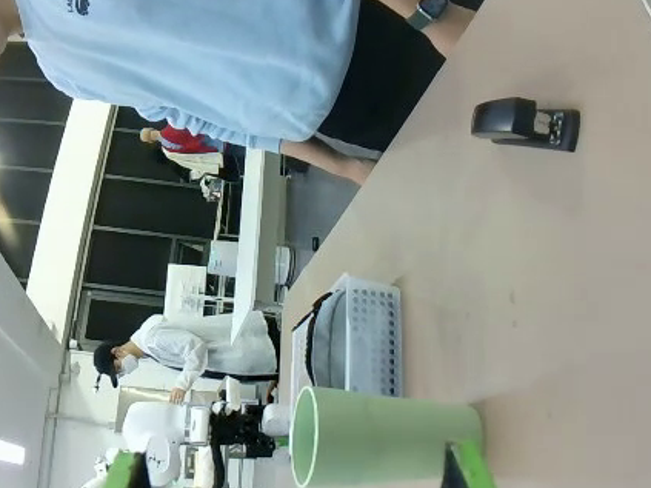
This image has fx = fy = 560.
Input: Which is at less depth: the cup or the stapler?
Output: the stapler
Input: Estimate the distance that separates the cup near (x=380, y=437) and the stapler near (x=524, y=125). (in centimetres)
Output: 26.4 cm
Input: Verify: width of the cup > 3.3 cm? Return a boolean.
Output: true
